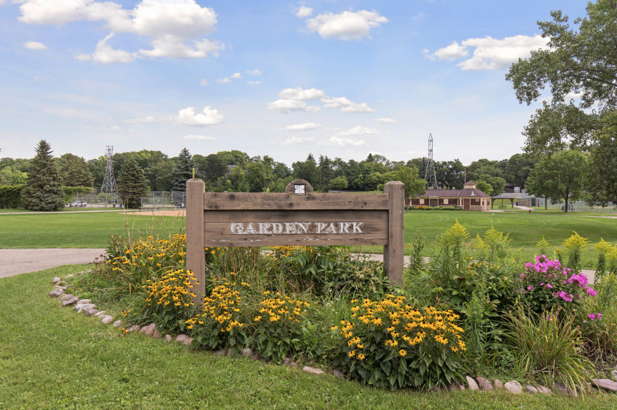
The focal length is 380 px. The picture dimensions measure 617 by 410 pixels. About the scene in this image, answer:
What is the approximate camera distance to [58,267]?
855 cm

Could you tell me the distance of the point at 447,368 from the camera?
338cm

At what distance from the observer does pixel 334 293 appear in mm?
5051

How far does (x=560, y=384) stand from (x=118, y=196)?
211 ft

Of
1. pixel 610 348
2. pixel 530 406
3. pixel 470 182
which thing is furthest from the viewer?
pixel 470 182

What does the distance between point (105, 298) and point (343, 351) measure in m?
4.08

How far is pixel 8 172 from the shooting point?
2781 inches

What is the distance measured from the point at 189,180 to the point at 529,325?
420 centimetres

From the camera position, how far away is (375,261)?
553cm

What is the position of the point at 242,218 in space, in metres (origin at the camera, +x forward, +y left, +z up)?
(4.83, 0.85, -0.17)

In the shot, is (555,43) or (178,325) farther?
(555,43)

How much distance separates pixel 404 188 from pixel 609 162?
18.4m

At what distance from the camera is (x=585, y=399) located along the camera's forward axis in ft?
10.6

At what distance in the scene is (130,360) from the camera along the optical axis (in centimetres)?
386

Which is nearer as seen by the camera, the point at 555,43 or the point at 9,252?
the point at 9,252

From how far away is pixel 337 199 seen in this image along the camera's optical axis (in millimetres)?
4914

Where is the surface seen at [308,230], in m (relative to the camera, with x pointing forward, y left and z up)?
(4.89, 0.00, -0.33)

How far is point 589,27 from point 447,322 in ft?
69.8

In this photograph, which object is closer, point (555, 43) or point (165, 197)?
point (555, 43)

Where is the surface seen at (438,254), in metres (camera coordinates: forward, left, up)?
(4.77, -1.65, -0.62)

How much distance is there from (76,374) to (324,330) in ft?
7.99

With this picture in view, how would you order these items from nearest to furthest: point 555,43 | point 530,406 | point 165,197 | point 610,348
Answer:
1. point 530,406
2. point 610,348
3. point 555,43
4. point 165,197

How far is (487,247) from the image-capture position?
16.1 ft
